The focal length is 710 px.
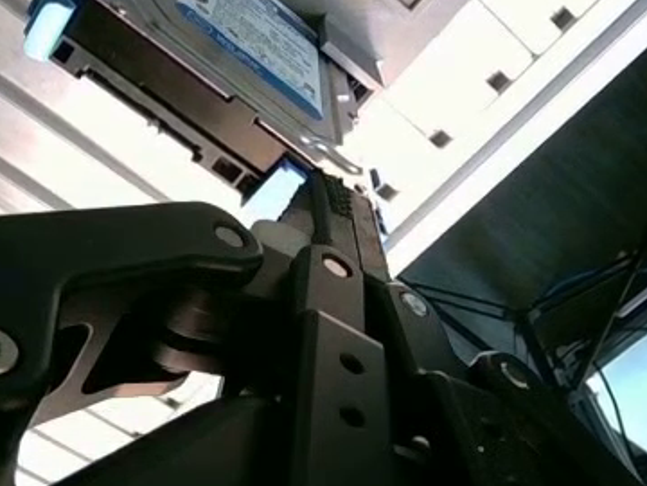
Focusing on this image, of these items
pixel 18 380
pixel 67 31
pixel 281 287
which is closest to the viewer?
pixel 18 380

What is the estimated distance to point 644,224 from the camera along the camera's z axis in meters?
1.308

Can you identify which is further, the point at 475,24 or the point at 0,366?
the point at 475,24

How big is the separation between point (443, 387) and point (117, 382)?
0.050 metres

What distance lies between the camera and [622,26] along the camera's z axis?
0.344m

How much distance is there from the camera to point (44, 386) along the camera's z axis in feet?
0.240

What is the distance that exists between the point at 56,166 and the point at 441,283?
41.32 inches

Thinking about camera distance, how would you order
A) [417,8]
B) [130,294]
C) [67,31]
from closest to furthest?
[130,294] → [67,31] → [417,8]

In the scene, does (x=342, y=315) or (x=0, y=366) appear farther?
(x=342, y=315)

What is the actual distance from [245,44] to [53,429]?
332 mm

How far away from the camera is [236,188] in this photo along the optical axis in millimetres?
209

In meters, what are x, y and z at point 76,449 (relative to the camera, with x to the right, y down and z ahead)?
(-0.168, 0.139, 0.468)

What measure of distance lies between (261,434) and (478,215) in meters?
1.227

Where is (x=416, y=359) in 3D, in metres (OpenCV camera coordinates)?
(0.014, 0.017, 0.106)

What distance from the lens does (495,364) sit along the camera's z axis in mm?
114

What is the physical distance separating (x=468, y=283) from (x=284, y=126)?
1.187m

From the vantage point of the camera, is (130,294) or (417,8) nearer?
(130,294)

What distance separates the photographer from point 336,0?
12.66 inches

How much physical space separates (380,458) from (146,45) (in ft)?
0.459

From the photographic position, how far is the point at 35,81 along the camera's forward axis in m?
0.342

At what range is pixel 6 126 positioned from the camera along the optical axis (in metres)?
0.353

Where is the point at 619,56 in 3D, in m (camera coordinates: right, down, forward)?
(0.141, -0.089, 0.350)

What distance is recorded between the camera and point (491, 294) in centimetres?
136.7
